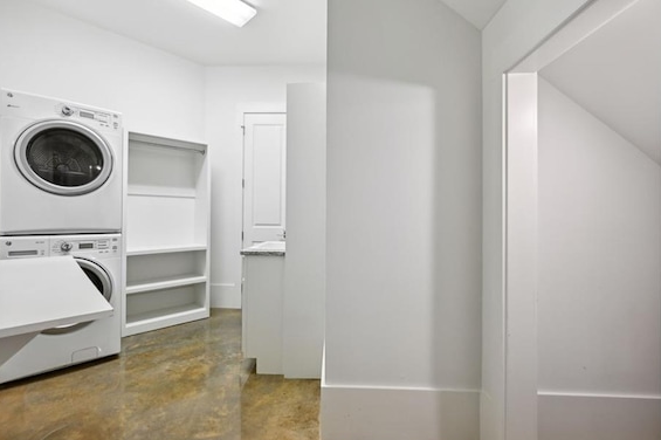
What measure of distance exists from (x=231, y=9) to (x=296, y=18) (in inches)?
21.3

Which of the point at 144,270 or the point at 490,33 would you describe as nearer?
the point at 490,33

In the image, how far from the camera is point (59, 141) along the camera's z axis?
7.09 feet

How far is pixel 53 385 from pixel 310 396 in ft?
5.31

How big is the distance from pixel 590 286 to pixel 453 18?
4.58ft

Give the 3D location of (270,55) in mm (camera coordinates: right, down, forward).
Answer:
(-639, -1745, 3337)

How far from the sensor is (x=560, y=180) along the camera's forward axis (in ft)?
5.02

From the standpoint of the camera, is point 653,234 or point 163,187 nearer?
point 653,234

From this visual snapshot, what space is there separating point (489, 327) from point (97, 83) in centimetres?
358

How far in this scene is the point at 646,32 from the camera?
3.61 feet

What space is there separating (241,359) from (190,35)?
115 inches

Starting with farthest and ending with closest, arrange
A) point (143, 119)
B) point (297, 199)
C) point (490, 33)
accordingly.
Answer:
1. point (143, 119)
2. point (297, 199)
3. point (490, 33)

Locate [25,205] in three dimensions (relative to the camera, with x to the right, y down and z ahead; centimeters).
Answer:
(-200, -10, 201)

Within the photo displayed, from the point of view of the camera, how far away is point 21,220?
1999mm

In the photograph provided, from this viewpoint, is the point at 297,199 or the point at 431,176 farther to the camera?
the point at 297,199

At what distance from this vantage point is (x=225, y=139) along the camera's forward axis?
142 inches

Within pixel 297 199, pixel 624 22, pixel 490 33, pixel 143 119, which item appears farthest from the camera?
pixel 143 119

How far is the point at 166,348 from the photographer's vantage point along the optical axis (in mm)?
2542

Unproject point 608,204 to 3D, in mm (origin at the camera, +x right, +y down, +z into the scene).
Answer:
(1270, -74, 1533)

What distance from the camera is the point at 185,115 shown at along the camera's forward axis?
11.2ft

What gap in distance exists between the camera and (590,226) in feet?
5.05

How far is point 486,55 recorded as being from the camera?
1.48 meters

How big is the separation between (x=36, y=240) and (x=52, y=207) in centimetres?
23
